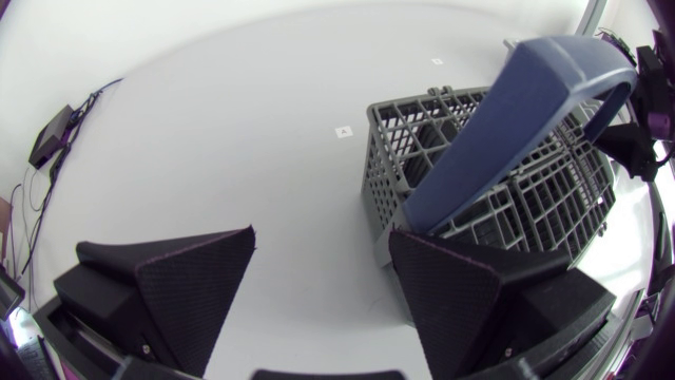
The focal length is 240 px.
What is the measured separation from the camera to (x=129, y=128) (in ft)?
1.034

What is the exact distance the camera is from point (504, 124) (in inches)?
1.77

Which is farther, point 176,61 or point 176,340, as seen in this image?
point 176,61

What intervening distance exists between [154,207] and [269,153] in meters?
0.166

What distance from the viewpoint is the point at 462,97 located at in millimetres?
144

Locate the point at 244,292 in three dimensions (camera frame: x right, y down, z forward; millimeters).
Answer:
(-78, 113, 195)

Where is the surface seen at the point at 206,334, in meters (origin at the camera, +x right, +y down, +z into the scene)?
(-0.041, 0.055, 0.060)

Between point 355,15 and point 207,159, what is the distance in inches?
16.79

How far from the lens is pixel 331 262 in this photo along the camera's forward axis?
208 millimetres

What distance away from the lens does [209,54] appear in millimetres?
397

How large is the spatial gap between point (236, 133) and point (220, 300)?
24.7 cm

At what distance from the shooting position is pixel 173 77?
37.2 centimetres

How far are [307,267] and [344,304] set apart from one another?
0.048m

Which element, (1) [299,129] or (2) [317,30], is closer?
(1) [299,129]

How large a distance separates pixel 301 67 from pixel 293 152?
0.535ft

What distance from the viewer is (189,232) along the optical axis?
22.5 cm

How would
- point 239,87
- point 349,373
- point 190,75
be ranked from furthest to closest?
point 190,75
point 239,87
point 349,373

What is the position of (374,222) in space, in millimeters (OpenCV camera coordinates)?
(41, 44, 203)

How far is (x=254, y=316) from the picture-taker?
184 mm

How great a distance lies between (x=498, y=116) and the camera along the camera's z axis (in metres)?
0.046

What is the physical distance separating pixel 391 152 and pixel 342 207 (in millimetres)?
123

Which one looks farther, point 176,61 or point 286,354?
point 176,61

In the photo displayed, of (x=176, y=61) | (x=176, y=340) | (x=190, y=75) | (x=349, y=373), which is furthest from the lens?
(x=176, y=61)
